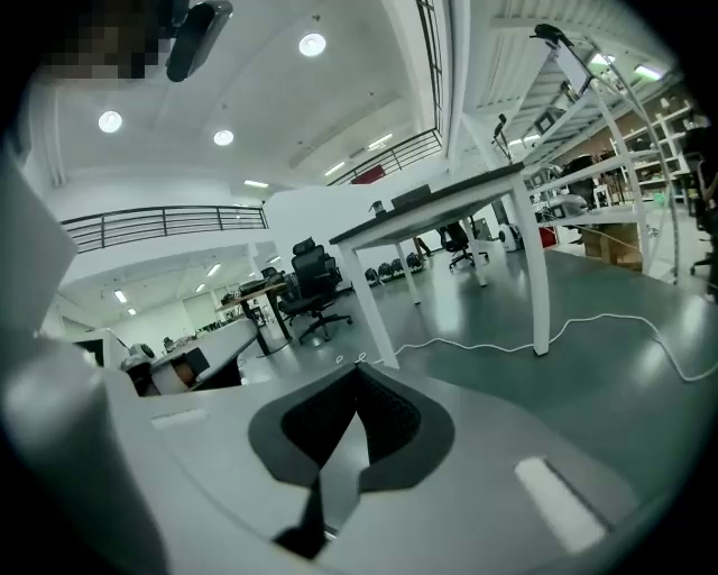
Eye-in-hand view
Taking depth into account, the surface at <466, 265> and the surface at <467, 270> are twenty-eight centimetres apart.
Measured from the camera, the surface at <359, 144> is six hundred twenty-seven centimetres away.
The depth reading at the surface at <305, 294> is two hundred seven centimetres.
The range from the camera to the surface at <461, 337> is eighty-eight centimetres.
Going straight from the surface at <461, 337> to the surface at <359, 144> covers eight hundred thirty-nine centimetres.
